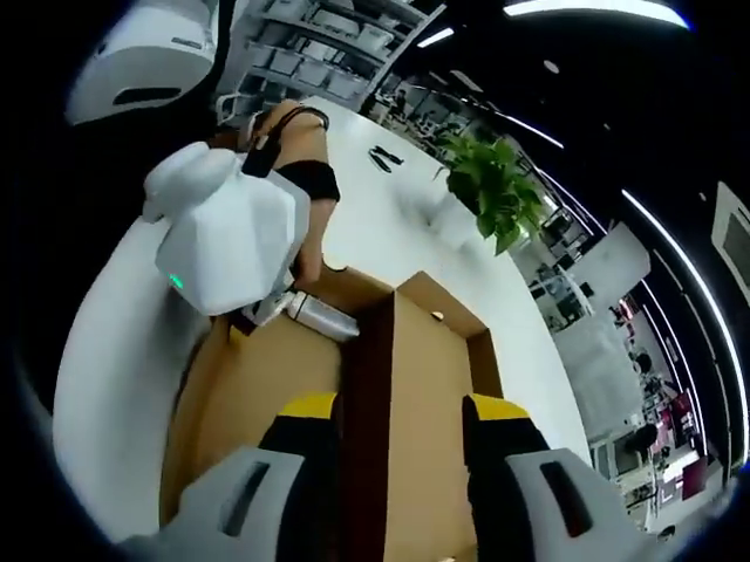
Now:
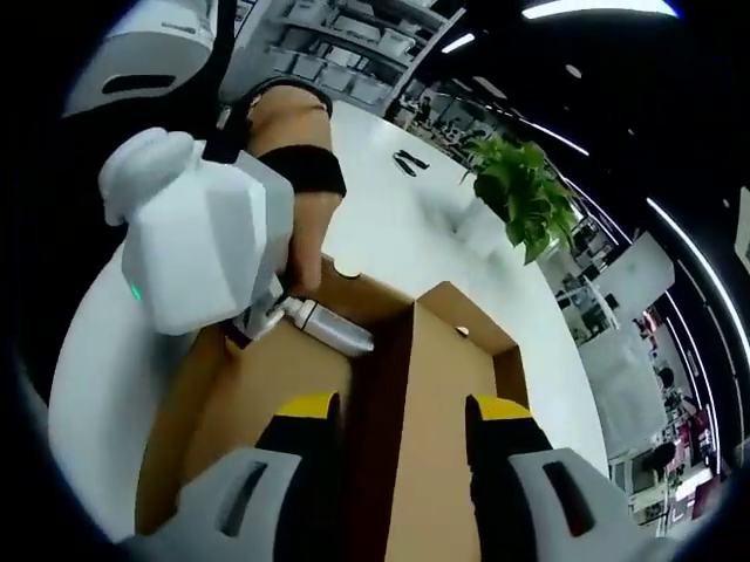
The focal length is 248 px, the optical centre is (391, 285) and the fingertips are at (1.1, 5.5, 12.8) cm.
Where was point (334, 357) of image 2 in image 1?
[324, 342]
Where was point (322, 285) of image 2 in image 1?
[320, 277]
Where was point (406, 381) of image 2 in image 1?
[390, 366]
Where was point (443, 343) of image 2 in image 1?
[420, 328]
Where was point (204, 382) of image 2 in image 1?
[210, 368]
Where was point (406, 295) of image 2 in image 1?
[386, 285]
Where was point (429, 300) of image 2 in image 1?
[408, 289]
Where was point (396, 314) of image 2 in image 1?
[377, 302]
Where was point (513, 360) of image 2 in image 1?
[485, 342]
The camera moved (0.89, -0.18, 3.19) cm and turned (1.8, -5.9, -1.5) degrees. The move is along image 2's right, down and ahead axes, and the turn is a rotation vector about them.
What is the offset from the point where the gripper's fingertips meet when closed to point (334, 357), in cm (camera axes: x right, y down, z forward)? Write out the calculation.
In image 1: (324, 342)
Lens distortion: too large to triangulate
Estimated depth ≈ 26.2 cm
Right of the camera ≈ -6.3 cm
Down from the camera ≈ 8.0 cm
Offset = (right, down, depth) - fingertips = (-6.3, 8.0, 26.2) - (1.1, 5.5, 12.8) = (-7.4, 2.5, 13.4) cm
Is that point where the fingertips would close? no
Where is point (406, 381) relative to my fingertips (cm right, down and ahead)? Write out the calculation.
In image 1: (390, 366)
Lens distortion: too large to triangulate
Estimated depth ≈ 19.0 cm
Right of the camera ≈ 1.2 cm
Down from the camera ≈ 7.7 cm
Offset = (right, down, depth) - fingertips = (1.2, 7.7, 19.0) - (1.1, 5.5, 12.8) = (0.1, 2.2, 6.2) cm
Is that point where the fingertips would close? no
